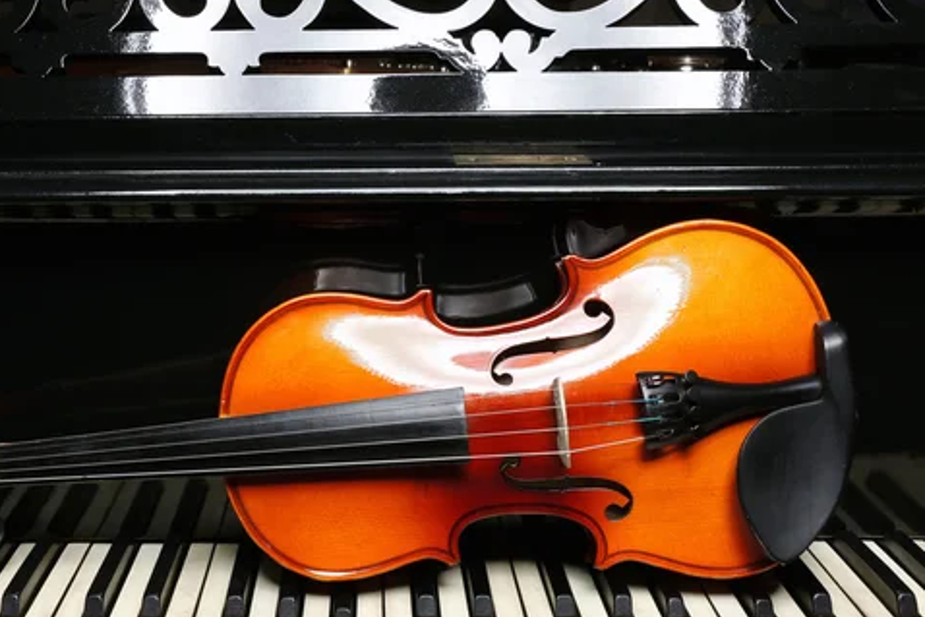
Prompt: What's the overall length of the chin rest?
Response: Roughly 11.7 centimetres

Prompt: Give the true size of the violin bridge along its longest axis.
Response: Roughly 4.5 centimetres

Prompt: please estimate depth for the violin string seen at <308, 447>
Response: Roughly 80.0 centimetres

Prompt: how far is the chin rest seen at <800, 457> from the black piano key seen at <173, 552> in real life
Response: Roughly 33.0 centimetres

